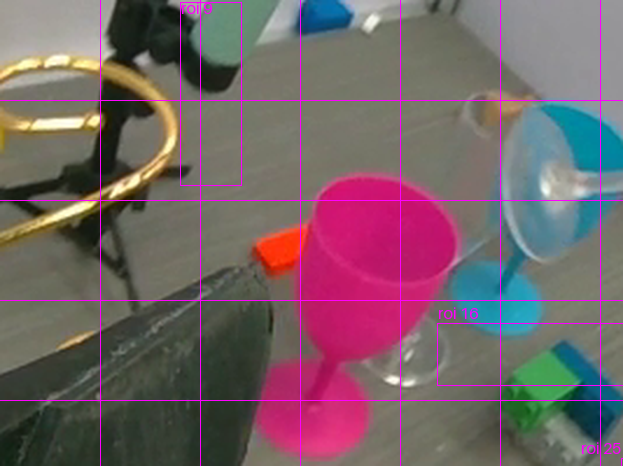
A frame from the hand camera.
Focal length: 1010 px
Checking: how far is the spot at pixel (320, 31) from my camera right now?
98.1 cm
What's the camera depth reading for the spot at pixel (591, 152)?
69.2 cm
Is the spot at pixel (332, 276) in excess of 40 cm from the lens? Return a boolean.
true
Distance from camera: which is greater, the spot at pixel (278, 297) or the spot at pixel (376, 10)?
the spot at pixel (376, 10)
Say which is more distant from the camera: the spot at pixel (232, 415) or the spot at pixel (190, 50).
the spot at pixel (190, 50)
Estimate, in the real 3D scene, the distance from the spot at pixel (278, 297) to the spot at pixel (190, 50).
21.8 cm
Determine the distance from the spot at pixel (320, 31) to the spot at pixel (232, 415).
86.7 cm
